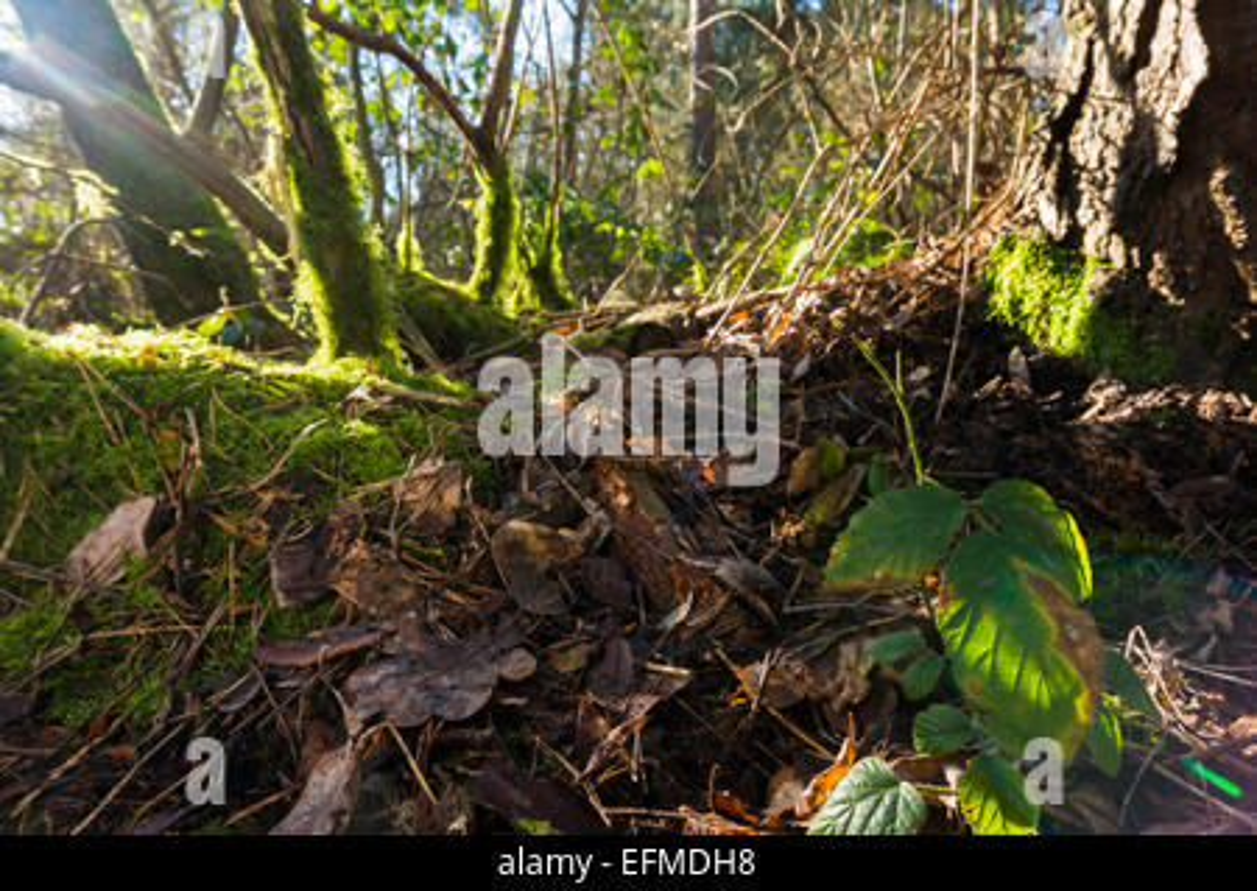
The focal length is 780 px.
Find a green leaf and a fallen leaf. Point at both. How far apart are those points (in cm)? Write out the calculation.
Green leaf: pixel (1018, 646), depth: about 31.7 cm
Fallen leaf: pixel (437, 680), depth: about 41.7 cm
Difference across the image: about 26.4 cm
Depth difference = 41.7 - 31.7 = 10.0 cm
Straight-line distance = sqrt(difference across the image^2 + depth difference^2) = sqrt(26.4^2 + 10.0^2) = 28.2 cm
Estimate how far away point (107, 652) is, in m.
0.470
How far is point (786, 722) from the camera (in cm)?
41.4
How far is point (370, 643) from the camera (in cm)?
44.4
